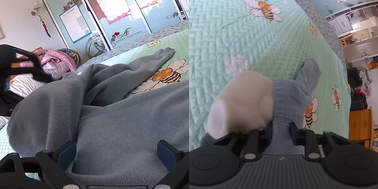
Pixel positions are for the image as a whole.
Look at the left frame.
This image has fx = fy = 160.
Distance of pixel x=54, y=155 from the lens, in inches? 3.7 inches
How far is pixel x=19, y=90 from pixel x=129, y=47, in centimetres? 93.3 centimetres
